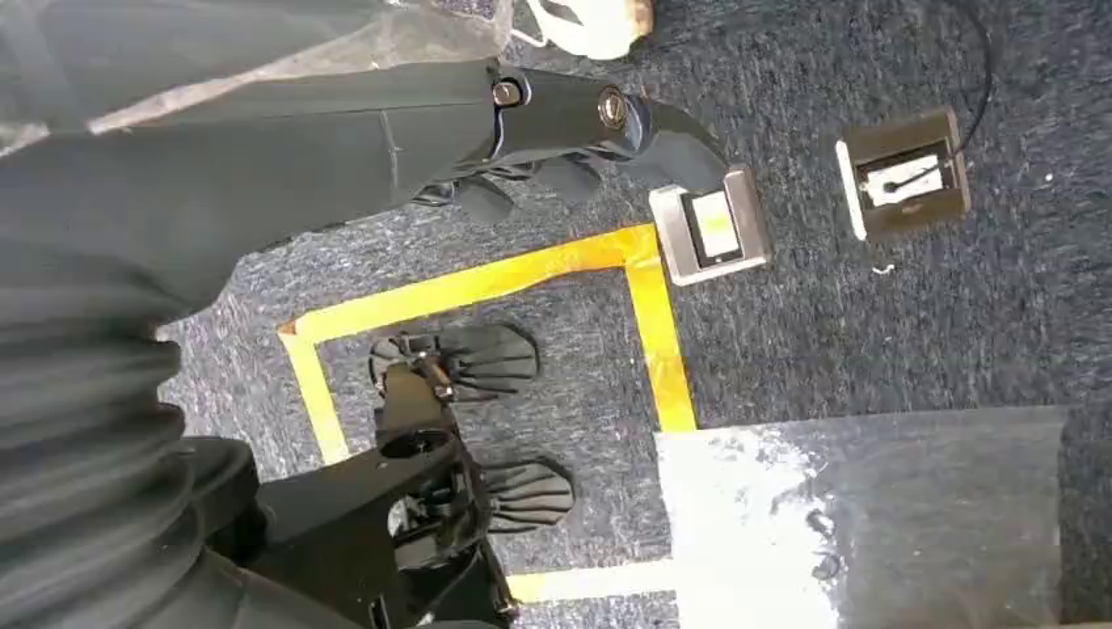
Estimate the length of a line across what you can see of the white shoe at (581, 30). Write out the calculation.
Physical span ~ 12.8 cm
Endpoints: (540, 30), (651, 30)
Span in the image = 651 - 540 = 111 px
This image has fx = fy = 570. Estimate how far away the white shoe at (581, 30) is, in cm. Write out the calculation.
Distance from the camera = focal length * physical span / span in the image = 570 * 12.8 / 111 = 65.7 cm
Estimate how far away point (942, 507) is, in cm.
70.8
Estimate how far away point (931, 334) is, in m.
0.67
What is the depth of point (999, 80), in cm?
60.2
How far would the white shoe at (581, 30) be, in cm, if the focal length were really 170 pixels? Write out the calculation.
Distance from the camera = focal length * physical span / span in the image = 170 * 12.8 / 111 = 19.6 cm
